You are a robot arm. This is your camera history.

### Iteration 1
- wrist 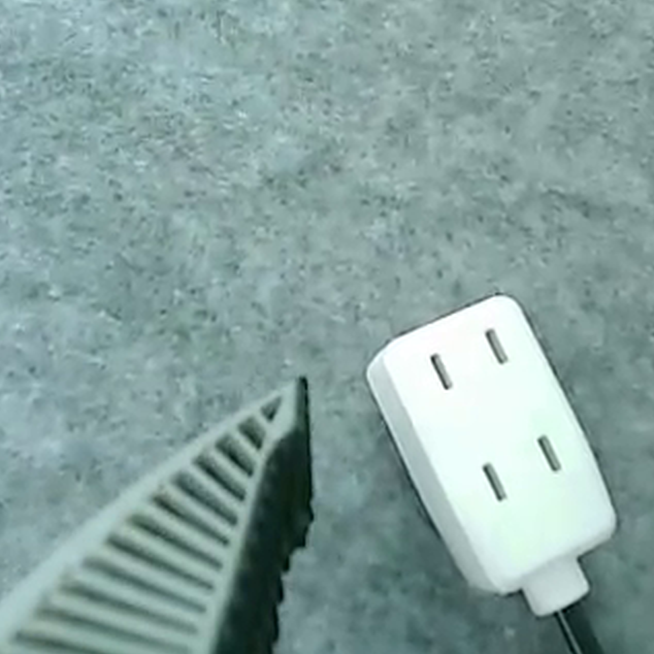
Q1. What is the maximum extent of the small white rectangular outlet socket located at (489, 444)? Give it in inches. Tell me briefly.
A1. 1.9 inches or so.

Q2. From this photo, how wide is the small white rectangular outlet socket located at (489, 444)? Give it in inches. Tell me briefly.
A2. Looks like 1.1 inches.

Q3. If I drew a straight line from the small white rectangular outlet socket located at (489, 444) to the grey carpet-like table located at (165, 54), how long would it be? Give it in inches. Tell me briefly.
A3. Somewhere around 3.4 inches.


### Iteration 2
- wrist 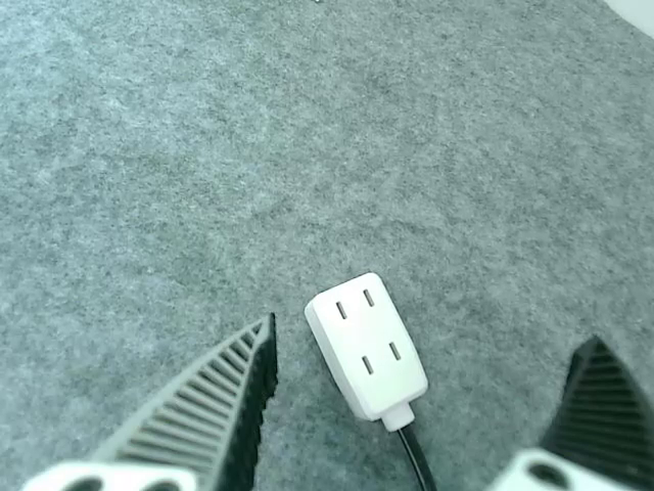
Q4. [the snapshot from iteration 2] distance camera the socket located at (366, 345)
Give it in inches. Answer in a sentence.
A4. It's about 5.5 inches away.

